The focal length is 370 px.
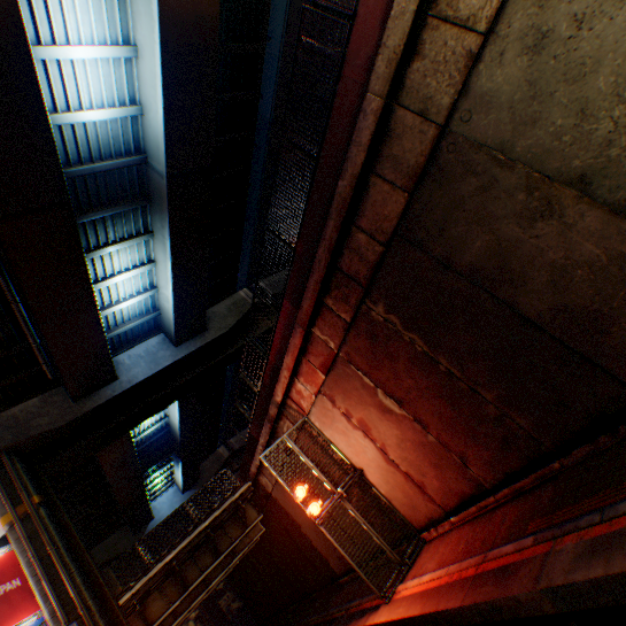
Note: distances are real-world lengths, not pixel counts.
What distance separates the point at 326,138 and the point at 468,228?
3.41m

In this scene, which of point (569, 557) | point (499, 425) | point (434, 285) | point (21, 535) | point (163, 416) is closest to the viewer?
point (569, 557)

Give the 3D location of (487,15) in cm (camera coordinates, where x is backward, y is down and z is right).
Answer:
(-478, -390, 228)

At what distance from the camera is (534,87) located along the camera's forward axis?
4850 mm

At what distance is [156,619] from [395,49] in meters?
22.5

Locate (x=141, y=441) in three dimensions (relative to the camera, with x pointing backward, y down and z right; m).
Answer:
(-28.34, 9.94, -13.34)

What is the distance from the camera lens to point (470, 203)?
19.8 feet

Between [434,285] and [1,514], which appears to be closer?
[434,285]

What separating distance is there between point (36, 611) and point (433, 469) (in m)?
27.5

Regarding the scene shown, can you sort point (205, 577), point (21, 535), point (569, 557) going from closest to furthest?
point (569, 557)
point (21, 535)
point (205, 577)

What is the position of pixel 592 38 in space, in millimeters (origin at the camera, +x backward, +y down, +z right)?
(-4316, -3208, 3244)

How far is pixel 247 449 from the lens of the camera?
1878cm

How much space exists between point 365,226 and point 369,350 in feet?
10.4

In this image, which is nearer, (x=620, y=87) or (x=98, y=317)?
(x=620, y=87)

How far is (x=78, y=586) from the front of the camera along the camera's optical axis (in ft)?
44.6

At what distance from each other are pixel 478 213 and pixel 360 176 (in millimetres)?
2264

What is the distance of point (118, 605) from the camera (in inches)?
556

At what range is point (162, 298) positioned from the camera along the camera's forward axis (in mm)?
18625

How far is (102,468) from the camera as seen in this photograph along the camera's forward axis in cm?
2471

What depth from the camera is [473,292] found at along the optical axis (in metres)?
6.71

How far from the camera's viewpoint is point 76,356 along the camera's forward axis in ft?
50.7

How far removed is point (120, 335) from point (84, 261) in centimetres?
711

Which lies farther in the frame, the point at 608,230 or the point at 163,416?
the point at 163,416
